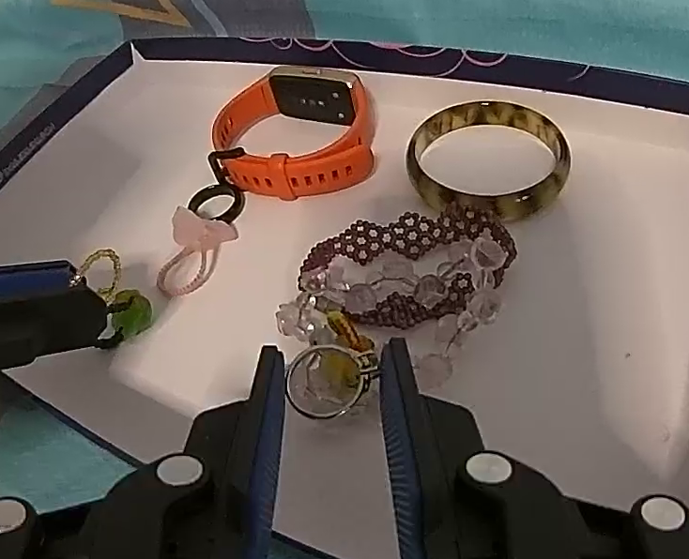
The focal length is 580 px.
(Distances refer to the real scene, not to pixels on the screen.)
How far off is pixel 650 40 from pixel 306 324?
20.5 centimetres

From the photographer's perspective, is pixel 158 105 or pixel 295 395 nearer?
pixel 295 395

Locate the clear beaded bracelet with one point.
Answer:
(433, 300)

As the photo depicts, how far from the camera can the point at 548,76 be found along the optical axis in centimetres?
20.1

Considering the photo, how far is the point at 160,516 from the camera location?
7.1 centimetres

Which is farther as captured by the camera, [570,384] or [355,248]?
[355,248]

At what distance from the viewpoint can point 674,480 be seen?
0.125 metres

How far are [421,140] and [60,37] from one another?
0.352 metres

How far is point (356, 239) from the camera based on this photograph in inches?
7.24

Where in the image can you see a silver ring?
(323, 382)

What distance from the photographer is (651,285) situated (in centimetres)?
16.3

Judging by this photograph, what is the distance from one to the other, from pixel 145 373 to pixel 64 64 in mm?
308

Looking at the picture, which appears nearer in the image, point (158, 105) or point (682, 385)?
point (682, 385)

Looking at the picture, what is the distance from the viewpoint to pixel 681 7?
0.688 ft

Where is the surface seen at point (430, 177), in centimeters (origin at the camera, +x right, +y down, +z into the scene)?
(3.0, -3.5, 19.4)

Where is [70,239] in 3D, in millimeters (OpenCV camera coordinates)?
(-115, -15, 223)

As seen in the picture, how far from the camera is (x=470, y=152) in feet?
0.703

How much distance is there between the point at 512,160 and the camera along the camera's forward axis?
20.8 centimetres

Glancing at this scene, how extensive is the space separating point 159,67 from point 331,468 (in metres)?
0.236
